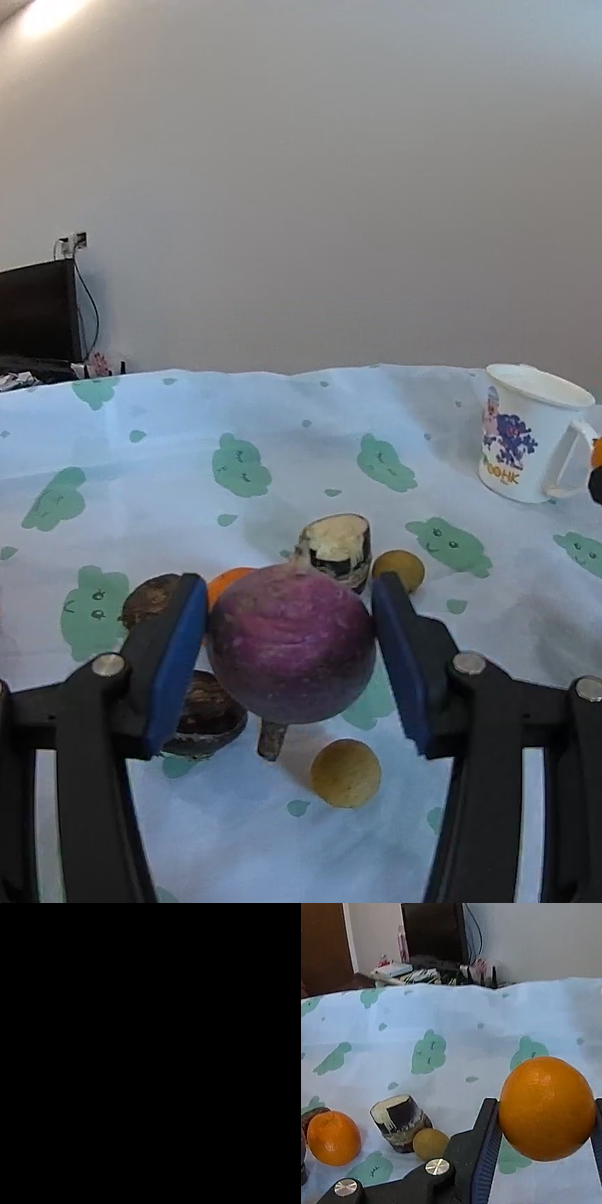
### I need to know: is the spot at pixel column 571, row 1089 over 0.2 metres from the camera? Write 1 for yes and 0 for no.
0

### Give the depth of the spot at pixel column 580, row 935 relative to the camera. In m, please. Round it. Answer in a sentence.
Its depth is about 1.21 metres.

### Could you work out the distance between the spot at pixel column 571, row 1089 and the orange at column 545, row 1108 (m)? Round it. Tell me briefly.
Around 0.01 metres.

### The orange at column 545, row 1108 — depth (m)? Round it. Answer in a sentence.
It's 0.10 metres away.

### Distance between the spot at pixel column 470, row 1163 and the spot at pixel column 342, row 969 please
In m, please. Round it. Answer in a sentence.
It comes to 4.66 metres.

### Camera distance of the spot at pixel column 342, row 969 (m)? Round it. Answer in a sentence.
It's 4.28 metres away.

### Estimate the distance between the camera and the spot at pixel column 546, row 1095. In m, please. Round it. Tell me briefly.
Roughly 0.10 metres.

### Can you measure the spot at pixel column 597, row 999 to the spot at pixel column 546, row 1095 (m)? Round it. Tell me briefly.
Roughly 0.27 metres.

